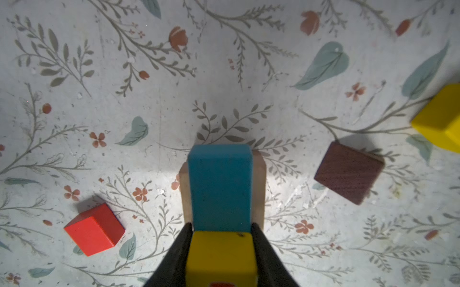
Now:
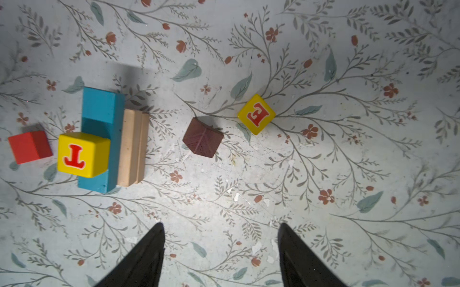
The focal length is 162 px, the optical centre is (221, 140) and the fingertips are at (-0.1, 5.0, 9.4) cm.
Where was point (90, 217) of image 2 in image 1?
out of view
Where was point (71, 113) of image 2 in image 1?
[137, 173]
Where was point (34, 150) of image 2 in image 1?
[104, 236]
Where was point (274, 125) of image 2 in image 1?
out of view
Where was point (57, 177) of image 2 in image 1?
[137, 254]
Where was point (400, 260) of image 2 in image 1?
out of view
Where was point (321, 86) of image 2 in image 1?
out of view
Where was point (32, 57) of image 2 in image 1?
[58, 103]
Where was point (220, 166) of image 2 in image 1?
[374, 203]
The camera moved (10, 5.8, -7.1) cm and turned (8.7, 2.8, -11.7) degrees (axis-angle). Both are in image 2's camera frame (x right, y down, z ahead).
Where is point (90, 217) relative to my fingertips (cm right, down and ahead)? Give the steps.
In image 1: out of view, so can't triangulate
Depth ≈ 20.7 cm
Right of the camera ≈ -16.8 cm
Down from the camera ≈ 9.2 cm
Offset = (right, down, depth) - fingertips = (-16.8, 9.2, 20.7) - (-0.1, 5.0, 9.4) = (-16.7, 4.2, 11.3) cm
Is that point where the fingertips would close? no
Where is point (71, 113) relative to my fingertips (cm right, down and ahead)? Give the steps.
In image 1: (137, 173)
Lens distortion: small
Without the rotation = (137, 173) rotated by (-8.7, -2.8, 11.7) degrees = (116, 181)
Shift in y = 181 - 113 = 68 px
Pixels from centre = 181 - 140 = 41 px
Depth = (focal length · move down - pixels from centre · move ahead) / shift = (162 · 5.8 - 41 · (-7.1)) / 68 = (939.6 - (-291.1)) / 68 = 1230.7 / 68 = 18.1 cm
Right of the camera ≈ -16.9 cm
Down from the camera ≈ -2.8 cm
Offset = (right, down, depth) - fingertips = (-16.9, -2.8, 18.1) - (-0.1, 5.0, 9.4) = (-16.8, -7.8, 8.7) cm
Is that point where the fingertips would close? no
